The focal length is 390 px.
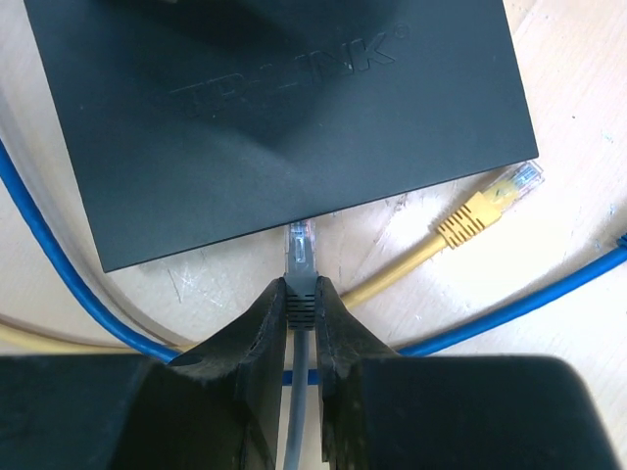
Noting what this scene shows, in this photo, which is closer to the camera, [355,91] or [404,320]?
[355,91]

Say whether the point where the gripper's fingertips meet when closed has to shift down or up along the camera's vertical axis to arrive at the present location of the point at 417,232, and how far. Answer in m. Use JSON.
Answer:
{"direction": "up", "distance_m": 0.021}

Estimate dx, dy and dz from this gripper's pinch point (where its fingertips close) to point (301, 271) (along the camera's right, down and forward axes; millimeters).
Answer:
(0, -7, -4)

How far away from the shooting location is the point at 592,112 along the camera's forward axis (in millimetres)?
152

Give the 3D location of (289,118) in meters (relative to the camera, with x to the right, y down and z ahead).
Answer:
(-0.009, -0.040, 0.130)

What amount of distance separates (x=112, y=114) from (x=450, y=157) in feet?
0.379

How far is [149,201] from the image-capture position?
134 millimetres

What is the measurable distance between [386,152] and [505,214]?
0.061 m

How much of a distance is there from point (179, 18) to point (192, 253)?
85 mm

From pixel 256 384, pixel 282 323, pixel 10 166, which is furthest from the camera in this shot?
pixel 10 166

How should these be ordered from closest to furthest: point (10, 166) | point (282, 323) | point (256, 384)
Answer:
point (256, 384), point (282, 323), point (10, 166)

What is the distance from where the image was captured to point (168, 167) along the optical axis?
0.132 m

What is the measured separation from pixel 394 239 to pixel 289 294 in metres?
0.048

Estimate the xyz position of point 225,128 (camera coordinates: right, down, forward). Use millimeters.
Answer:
(-30, -37, 130)

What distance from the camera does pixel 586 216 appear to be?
0.154 metres

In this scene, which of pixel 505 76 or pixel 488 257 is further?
pixel 488 257

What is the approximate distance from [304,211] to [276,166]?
0.018 metres

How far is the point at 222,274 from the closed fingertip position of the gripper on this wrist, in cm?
3.4

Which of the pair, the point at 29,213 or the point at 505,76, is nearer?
the point at 505,76

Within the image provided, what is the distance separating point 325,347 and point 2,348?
0.157 metres

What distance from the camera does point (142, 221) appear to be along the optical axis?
0.441 feet

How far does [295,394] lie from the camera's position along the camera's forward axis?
0.484 ft

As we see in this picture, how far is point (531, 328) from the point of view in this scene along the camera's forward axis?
15.7cm

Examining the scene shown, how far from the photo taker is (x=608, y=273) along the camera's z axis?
0.155m

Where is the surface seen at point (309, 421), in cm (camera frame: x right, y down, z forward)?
(-0.3, 7.7, 16.1)

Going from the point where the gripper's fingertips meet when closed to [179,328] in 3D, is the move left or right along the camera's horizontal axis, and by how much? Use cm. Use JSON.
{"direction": "left", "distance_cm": 5.1}

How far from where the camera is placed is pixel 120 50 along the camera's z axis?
5.11 inches
